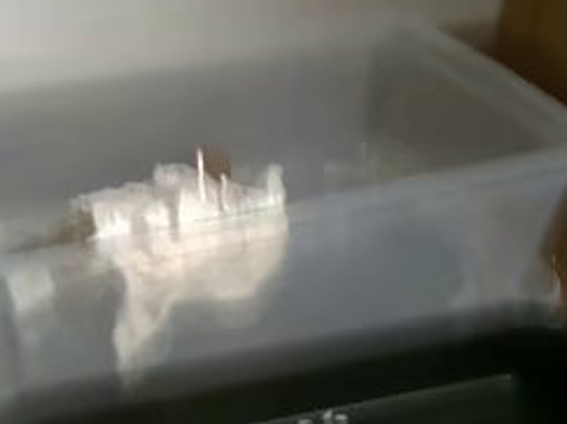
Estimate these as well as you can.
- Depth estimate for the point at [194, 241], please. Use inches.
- approximately 12.1 in
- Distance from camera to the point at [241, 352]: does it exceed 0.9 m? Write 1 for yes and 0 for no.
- 0
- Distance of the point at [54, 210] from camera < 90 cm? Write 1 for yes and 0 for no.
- 1
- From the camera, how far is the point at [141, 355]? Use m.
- approximately 0.350 m
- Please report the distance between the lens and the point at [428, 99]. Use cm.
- approximately 50.5 cm
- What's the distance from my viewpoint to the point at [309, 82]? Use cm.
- approximately 51.5 cm
